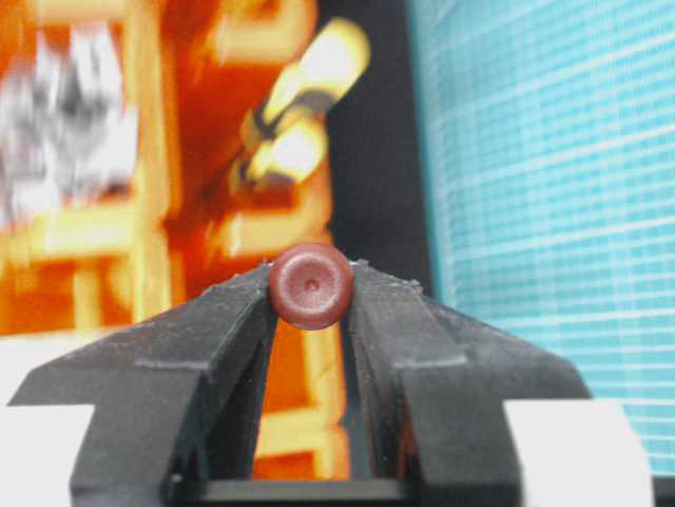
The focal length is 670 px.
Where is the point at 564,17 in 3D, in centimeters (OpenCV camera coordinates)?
(15.5, -15.0, 43.2)

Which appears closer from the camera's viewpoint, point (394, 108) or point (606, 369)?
point (606, 369)

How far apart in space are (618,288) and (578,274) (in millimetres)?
27

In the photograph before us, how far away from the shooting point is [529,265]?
1.478 feet

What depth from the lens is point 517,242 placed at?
458 mm

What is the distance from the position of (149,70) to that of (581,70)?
0.266 meters

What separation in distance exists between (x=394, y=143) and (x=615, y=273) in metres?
0.209

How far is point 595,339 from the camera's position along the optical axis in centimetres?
41.5

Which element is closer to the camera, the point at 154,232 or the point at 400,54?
the point at 154,232

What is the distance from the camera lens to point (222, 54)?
1.303ft

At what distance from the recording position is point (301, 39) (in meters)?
0.412

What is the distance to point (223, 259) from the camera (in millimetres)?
386

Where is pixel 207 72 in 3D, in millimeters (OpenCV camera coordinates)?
(-72, -109, 412)

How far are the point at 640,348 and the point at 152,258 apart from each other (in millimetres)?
284

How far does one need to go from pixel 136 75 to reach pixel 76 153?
5.2 cm

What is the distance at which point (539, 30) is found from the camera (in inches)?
17.56

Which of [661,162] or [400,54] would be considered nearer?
[661,162]

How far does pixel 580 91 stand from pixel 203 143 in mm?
266

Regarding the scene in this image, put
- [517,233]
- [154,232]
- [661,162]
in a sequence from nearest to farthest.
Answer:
1. [154,232]
2. [661,162]
3. [517,233]

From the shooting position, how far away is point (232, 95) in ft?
1.442

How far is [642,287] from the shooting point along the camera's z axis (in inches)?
15.49

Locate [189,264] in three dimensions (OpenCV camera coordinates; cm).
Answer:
(-8.3, 0.9, 41.1)

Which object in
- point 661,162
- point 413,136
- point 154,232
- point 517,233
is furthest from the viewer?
point 413,136
